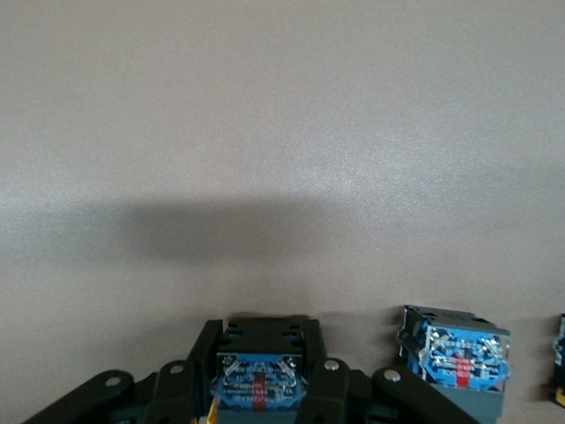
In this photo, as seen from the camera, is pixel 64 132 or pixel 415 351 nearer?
pixel 415 351

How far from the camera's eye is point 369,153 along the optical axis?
15.6cm

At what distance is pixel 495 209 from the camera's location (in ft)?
0.511

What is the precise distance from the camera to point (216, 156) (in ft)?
0.518

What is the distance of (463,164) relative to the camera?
0.510 ft

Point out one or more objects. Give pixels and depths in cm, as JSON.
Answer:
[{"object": "button", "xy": [258, 382], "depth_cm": 12.8}]

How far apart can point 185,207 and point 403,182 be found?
0.331 ft

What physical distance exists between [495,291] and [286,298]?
97 millimetres

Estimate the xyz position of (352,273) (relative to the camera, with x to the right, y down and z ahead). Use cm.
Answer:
(3.1, 2.8, 15.7)

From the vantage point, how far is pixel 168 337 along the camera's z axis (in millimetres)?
160

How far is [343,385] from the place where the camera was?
10.4 centimetres

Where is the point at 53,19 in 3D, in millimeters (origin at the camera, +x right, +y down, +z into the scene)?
(-108, -90, 158)

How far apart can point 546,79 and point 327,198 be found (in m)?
0.113

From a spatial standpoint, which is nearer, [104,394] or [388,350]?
[104,394]

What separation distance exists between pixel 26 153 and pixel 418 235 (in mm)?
187

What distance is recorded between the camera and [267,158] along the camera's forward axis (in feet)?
0.517

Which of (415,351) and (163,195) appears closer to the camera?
(415,351)

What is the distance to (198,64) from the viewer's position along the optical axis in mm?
157
